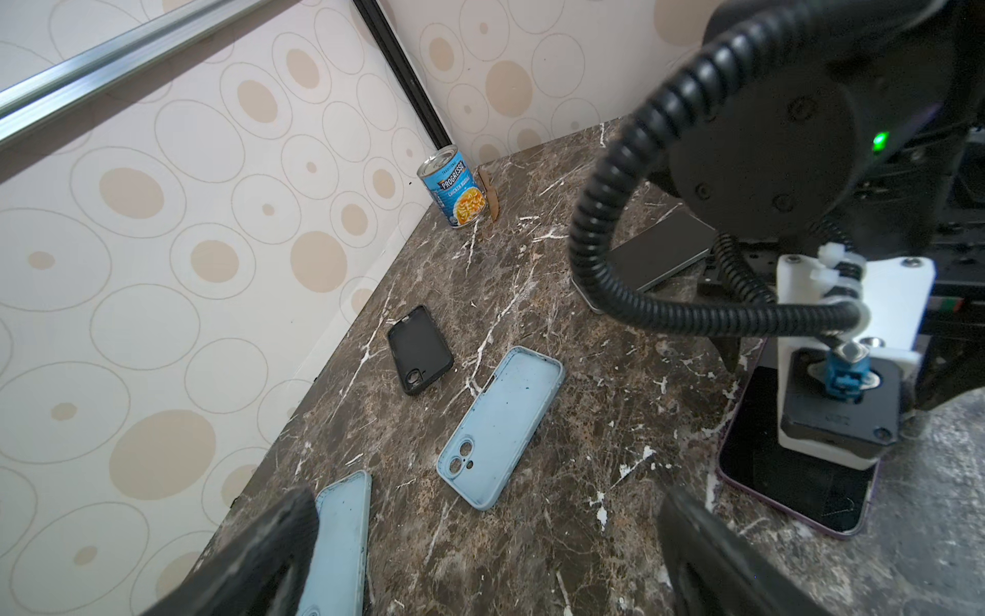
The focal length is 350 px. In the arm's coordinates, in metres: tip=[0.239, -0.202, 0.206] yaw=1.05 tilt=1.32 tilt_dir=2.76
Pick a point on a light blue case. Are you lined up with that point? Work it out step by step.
Light blue case: at (484, 450)
Spot straight below the gripper: (641, 613)
Error right in the picture ≈ -0.109 m
Error up in the picture ≈ 0.122 m
Picture right, in the arm's axes = (cos(yaw), sin(yaw)) = (cos(1.05), sin(1.05)) = (0.498, 0.867)
Picture up, in the arm's axes = (-sin(yaw), cos(yaw)) = (-0.867, 0.498)
Move = error right × picture right + error up × picture up = -0.109 × (0.498, 0.867) + 0.122 × (-0.867, 0.498) = (-0.160, -0.034) m
Goal = tip + move = (0.239, -0.202) + (-0.160, -0.034) = (0.079, -0.236) m
Length of the move = √((-0.160)² + (-0.034)²) = 0.164 m
Lined up (within 0.02 m)? 0.164 ≥ 0.02, so no
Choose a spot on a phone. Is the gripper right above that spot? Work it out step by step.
Phone: at (675, 242)
Spot straight below the gripper: (641, 613)
Error right in the picture ≈ 0.131 m
Error up in the picture ≈ 0.283 m
Picture right, in the arm's axes = (cos(yaw), sin(yaw)) = (cos(1.05), sin(1.05)) = (0.498, 0.867)
Picture up, in the arm's axes = (-sin(yaw), cos(yaw)) = (-0.867, 0.498)
Move = error right × picture right + error up × picture up = 0.131 × (0.498, 0.867) + 0.283 × (-0.867, 0.498) = (-0.180, 0.255) m
Goal = tip + move = (0.239, -0.202) + (-0.180, 0.255) = (0.059, 0.053) m
Length of the move = √((-0.180)² + 0.255²) = 0.312 m
Lined up (within 0.02 m)? 0.312 ≥ 0.02, so no
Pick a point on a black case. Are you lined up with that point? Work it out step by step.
Black case: at (418, 347)
Spot straight below the gripper: (641, 613)
Error right in the picture ≈ -0.209 m
Error up in the picture ≈ 0.282 m
Picture right, in the arm's axes = (cos(yaw), sin(yaw)) = (cos(1.05), sin(1.05)) = (0.498, 0.867)
Picture up, in the arm's axes = (-sin(yaw), cos(yaw)) = (-0.867, 0.498)
Move = error right × picture right + error up × picture up = -0.209 × (0.498, 0.867) + 0.282 × (-0.867, 0.498) = (-0.349, -0.041) m
Goal = tip + move = (0.239, -0.202) + (-0.349, -0.041) = (-0.110, -0.243) m
Length of the move = √((-0.349)² + (-0.041)²) = 0.351 m
Lined up (within 0.02 m)? 0.351 ≥ 0.02, so no
